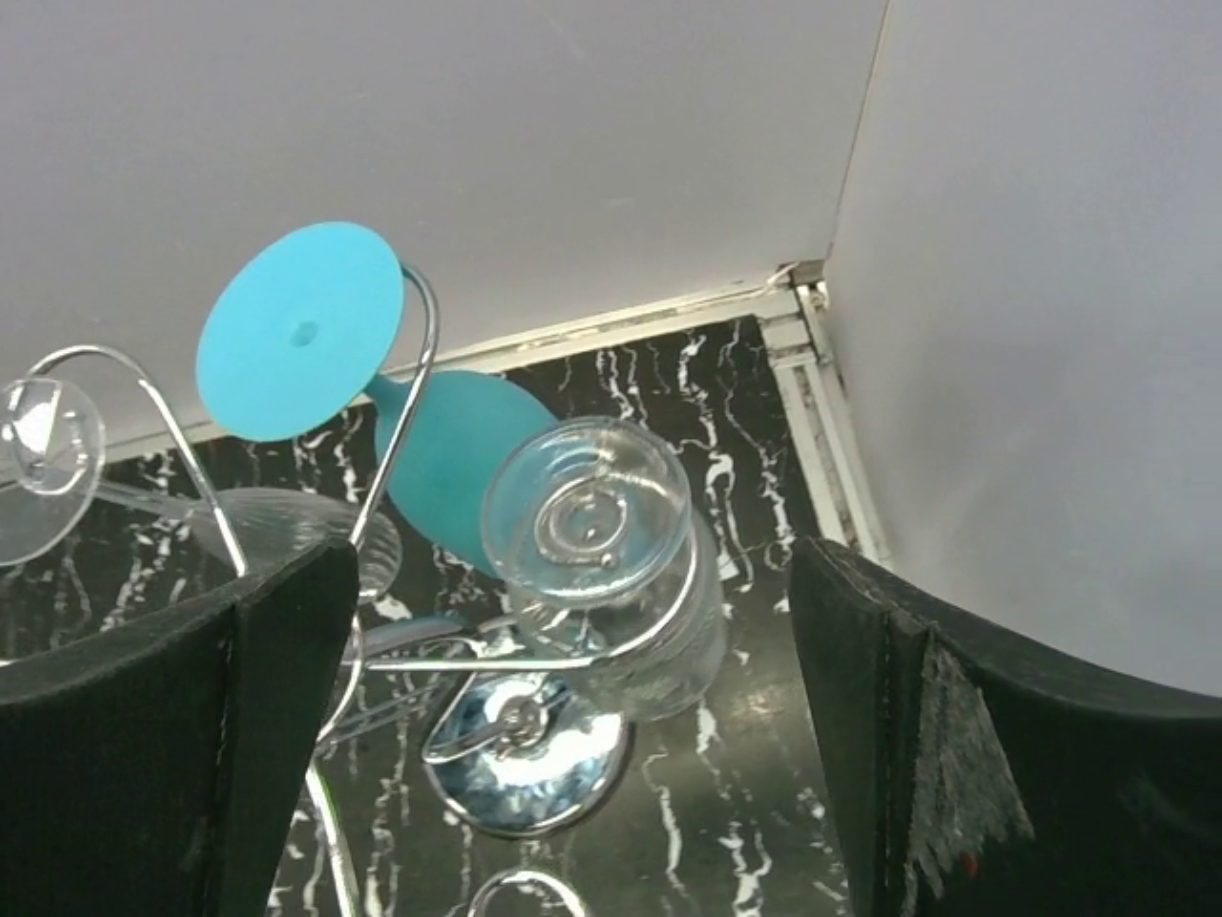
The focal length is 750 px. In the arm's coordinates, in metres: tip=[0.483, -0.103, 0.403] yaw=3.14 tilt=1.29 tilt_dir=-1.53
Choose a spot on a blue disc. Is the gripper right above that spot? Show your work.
Blue disc: at (298, 333)
Going straight down, the gripper lands at: (606, 603)
Offset right in the image ≈ -0.094 m
Offset up in the image ≈ 0.087 m
Image right, in the arm's axes = (cos(yaw), sin(yaw)) = (cos(3.14), sin(3.14)) = (-1.000, 0.002)
Image up, in the arm's axes = (-sin(yaw), cos(yaw)) = (-0.002, -1.000)
Move = offset right × image right + offset up × image up = -0.094 × (-1.000, 0.002) + 0.087 × (-0.002, -1.000) = (0.094, -0.087) m
Goal = tip + move = (0.483, -0.103) + (0.094, -0.087) = (0.577, -0.190) m
Distance to move = √(0.094² + (-0.087)²) = 0.128 m
Lined up (within 0.02 m)? 0.128 ≥ 0.02, so no
